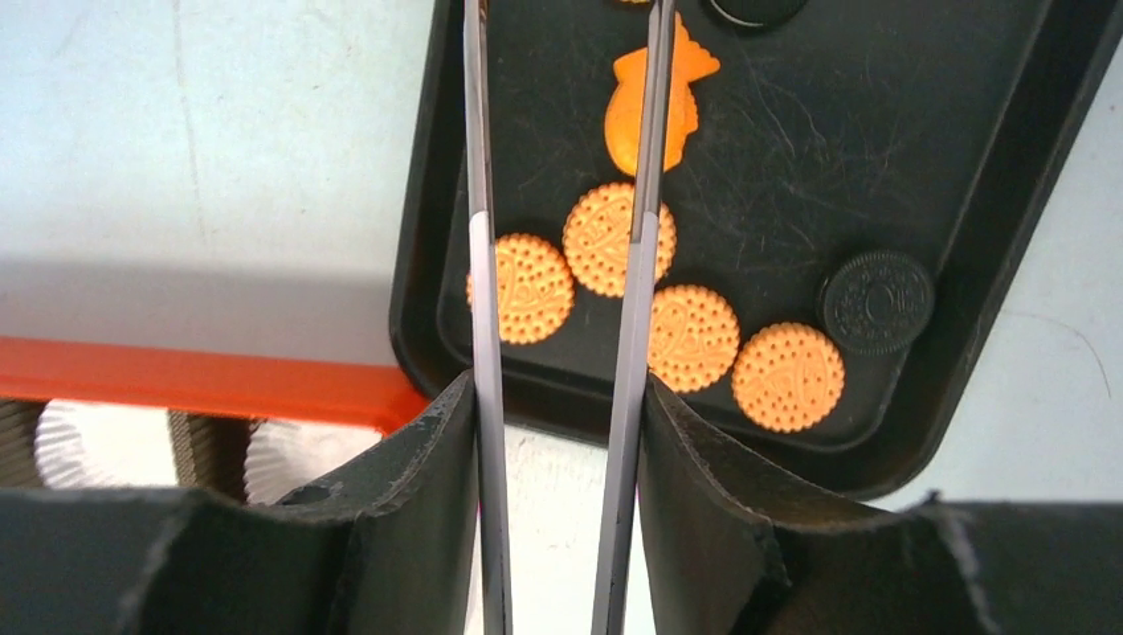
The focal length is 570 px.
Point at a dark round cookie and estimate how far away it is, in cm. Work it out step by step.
Location: (878, 291)
Edges: (837, 343), (918, 262)
Span in the image = sqrt((918 - 837)**2 + (343 - 262)**2) = 115 px
Real span ~ 4.5 cm
Depth = focal length * real span / span in the image = 570 * 4.5 / 115 = 22.3 cm
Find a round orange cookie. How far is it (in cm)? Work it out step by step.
Location: (789, 373)
Edges: (749, 416), (827, 338)
Span in the image = sqrt((827 - 749)**2 + (416 - 338)**2) = 110 px
Real span ~ 4.7 cm
Depth = focal length * real span / span in the image = 570 * 4.7 / 110 = 24.4 cm
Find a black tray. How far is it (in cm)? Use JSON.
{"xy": [894, 111], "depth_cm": 22.9}
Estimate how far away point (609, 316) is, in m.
0.261
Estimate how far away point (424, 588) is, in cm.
7.6
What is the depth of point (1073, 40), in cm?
20.6
